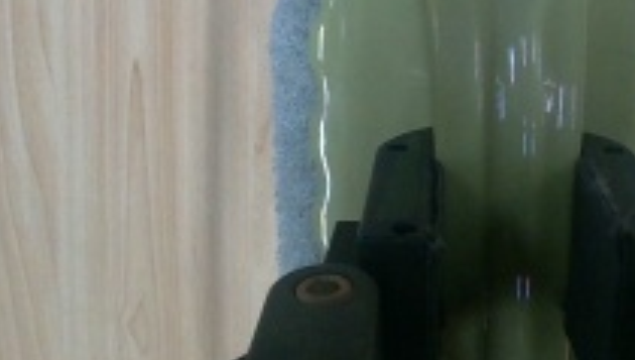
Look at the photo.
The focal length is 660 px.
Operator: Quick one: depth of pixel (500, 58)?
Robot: Pixel (500, 58) sits about 0.091 m away.
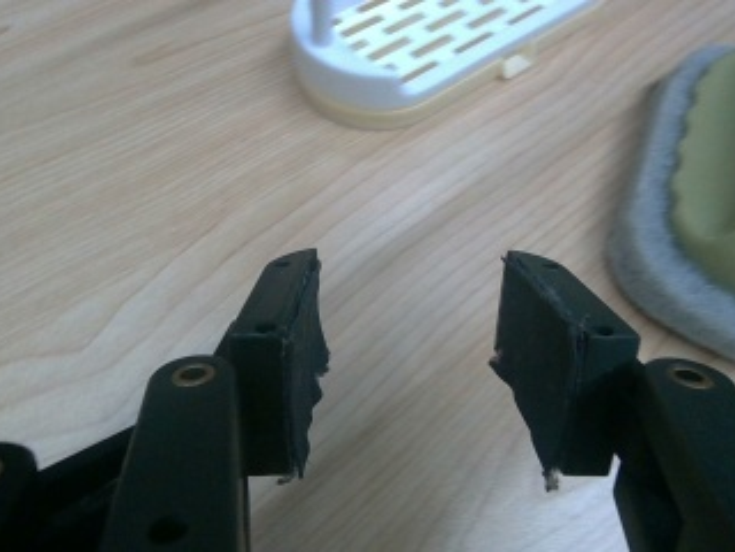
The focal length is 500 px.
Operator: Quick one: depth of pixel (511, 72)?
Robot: Pixel (511, 72) sits about 0.213 m away.
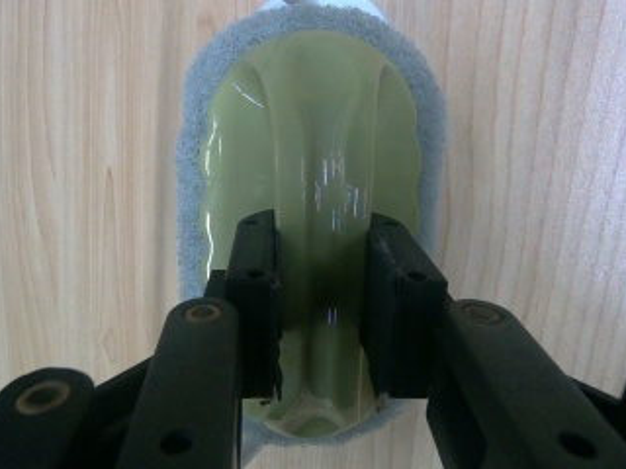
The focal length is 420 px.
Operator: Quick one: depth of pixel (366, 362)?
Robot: Pixel (366, 362) sits about 0.101 m away.
